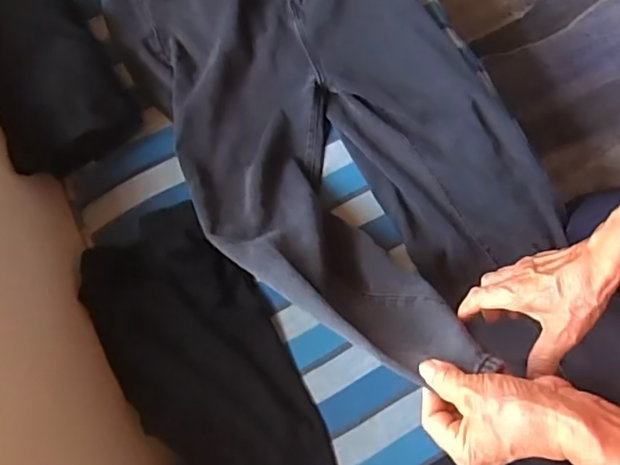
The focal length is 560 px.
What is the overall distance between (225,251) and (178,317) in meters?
0.15

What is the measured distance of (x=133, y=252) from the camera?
833 millimetres

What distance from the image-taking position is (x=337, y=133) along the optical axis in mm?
853

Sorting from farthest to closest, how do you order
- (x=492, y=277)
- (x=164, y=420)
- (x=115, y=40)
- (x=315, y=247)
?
1. (x=115, y=40)
2. (x=164, y=420)
3. (x=315, y=247)
4. (x=492, y=277)

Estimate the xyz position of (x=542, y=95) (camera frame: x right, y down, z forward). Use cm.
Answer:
(53.3, -31.5, 119.5)

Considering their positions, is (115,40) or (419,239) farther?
(115,40)

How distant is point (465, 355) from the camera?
17.41 inches

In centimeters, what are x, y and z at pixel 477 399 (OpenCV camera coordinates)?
(11.8, 11.4, 38.6)

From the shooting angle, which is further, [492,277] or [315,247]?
[315,247]

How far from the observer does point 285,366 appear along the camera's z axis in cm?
82.0

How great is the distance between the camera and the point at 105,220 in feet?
3.01

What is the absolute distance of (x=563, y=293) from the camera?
1.417 ft

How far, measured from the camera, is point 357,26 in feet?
2.87

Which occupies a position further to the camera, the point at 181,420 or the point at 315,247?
the point at 181,420

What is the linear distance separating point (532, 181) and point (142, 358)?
58.0cm

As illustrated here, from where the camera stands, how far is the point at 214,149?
2.747 feet

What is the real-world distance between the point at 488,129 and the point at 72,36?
59.0 centimetres

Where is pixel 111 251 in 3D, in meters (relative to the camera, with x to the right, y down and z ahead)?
(-0.262, 0.021, 0.831)

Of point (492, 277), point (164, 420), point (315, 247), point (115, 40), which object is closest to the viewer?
point (492, 277)

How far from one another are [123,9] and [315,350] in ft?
1.95

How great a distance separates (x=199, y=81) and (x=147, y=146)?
0.13 meters

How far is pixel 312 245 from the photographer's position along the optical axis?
683mm

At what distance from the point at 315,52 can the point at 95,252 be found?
1.401 ft
